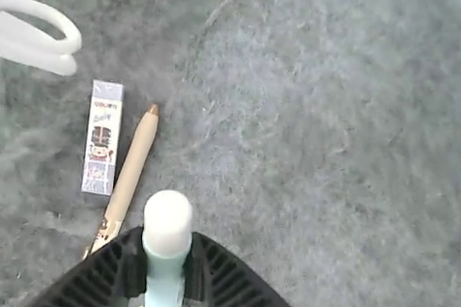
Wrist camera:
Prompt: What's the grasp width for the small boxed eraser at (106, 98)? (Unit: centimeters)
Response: ~1.7 cm

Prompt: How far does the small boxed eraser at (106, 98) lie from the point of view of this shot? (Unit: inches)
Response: ~9.3 in

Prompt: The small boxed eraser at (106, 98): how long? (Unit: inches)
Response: ~2.4 in

